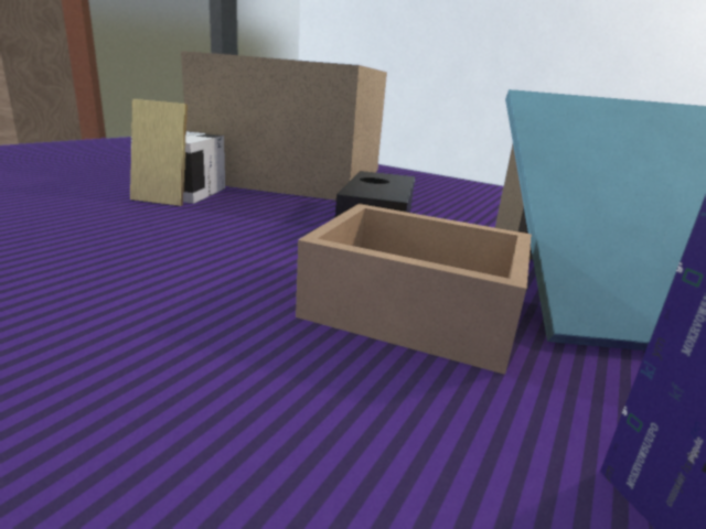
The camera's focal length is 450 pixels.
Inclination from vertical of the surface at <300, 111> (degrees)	0
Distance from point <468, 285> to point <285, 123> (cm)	32.6
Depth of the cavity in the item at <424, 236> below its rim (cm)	3.7
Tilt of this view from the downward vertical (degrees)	68
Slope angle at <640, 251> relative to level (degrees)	33
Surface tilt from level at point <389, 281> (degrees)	90
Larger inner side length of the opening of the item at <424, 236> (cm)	9.4
